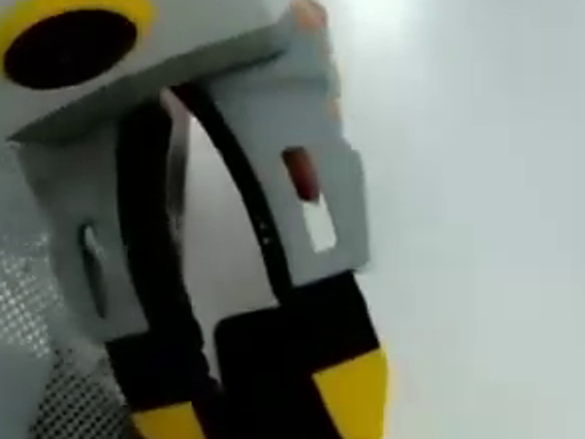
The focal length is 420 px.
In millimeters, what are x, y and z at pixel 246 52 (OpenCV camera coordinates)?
(-12, -41, 97)

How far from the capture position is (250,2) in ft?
0.241

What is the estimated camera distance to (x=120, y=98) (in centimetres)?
9.7

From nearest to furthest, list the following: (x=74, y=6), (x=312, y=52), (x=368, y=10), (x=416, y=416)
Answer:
(x=74, y=6) → (x=312, y=52) → (x=416, y=416) → (x=368, y=10)

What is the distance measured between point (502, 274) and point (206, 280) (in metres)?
0.126

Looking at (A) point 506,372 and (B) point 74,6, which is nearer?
(B) point 74,6

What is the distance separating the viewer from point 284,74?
0.106 metres

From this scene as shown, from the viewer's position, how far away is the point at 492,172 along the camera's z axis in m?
0.191

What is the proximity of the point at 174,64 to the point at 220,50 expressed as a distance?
11 millimetres

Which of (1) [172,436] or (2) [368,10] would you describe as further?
(2) [368,10]

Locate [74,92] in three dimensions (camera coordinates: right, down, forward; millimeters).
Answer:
(-48, -30, 82)

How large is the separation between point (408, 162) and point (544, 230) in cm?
7.3

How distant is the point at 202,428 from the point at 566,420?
0.126 m

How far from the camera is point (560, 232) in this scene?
16.3 centimetres

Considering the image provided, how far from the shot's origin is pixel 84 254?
11.2 centimetres

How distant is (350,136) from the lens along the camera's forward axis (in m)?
0.224

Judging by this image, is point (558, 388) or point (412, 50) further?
point (412, 50)

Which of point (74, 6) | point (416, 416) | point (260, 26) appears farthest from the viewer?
point (416, 416)

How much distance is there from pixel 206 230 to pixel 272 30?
12.7 centimetres

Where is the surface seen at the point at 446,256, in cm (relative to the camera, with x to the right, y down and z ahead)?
(6.4, 1.4, 16.7)

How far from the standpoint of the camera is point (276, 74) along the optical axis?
10.6 cm

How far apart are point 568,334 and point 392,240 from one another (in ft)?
0.273

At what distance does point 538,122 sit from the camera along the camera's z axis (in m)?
0.210
